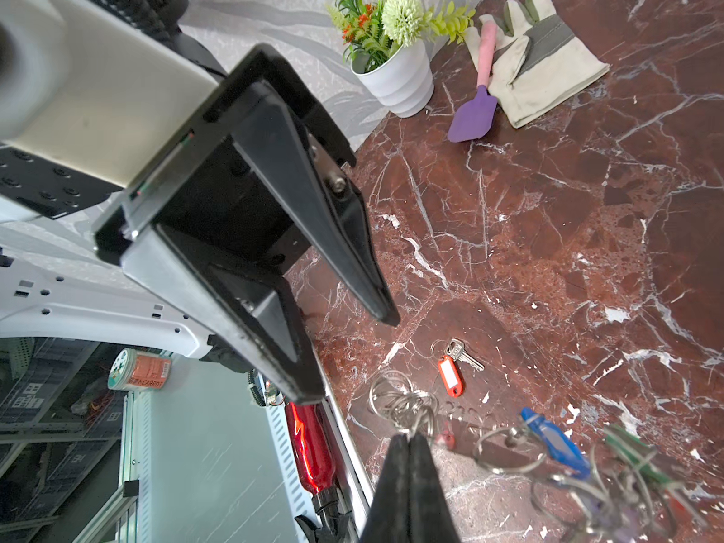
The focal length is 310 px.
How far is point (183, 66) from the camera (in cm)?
10.8
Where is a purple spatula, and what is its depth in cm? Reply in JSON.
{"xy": [471, 123], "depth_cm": 48.7}
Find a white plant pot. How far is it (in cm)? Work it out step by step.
Pixel: (399, 82)
Edges: (369, 90), (432, 73)
Apparent size = √((432 − 369)² + (90 − 73)²) = 65 px
Physical size ≈ 11.9 cm
Distance = focal length × physical size / apparent size = 310 × 11.9 / 65 = 56.8 cm
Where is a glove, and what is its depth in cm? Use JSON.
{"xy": [544, 66], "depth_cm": 46.0}
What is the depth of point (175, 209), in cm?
11.0
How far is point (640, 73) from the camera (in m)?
0.39
